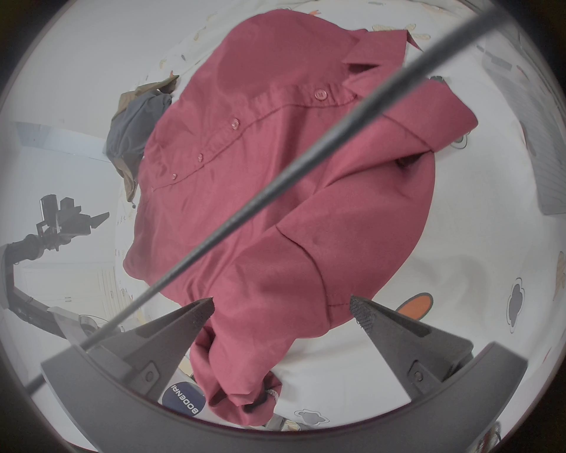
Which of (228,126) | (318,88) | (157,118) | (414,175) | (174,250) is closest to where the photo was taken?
(414,175)

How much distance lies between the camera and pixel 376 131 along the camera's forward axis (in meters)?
0.085

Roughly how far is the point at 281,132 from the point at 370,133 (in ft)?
0.237

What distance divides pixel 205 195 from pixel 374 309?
0.681 ft

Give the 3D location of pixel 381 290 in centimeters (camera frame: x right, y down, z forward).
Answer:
(7.4, 4.7, 9.7)

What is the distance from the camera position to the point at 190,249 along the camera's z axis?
0.631ft

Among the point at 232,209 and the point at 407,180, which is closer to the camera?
the point at 407,180

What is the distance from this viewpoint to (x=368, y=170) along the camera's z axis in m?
0.090

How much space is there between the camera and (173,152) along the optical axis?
0.247 metres

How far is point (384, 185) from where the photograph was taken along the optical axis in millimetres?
85

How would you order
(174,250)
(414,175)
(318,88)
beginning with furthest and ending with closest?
(174,250) → (318,88) → (414,175)

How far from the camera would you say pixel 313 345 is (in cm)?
11.6

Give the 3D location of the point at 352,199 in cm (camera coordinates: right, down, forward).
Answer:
(4.3, -1.7, 8.8)

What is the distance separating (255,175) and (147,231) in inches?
13.40

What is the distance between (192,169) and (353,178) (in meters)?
0.223

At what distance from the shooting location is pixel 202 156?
19.0 centimetres

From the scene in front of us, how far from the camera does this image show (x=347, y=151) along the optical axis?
0.312 feet

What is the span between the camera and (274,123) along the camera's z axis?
0.124m

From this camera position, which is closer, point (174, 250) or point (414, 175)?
point (414, 175)

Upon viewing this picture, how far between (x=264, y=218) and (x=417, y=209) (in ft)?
0.376

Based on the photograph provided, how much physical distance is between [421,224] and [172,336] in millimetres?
151

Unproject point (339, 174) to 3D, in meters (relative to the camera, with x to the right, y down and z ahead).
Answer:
(0.038, -0.035, 0.094)
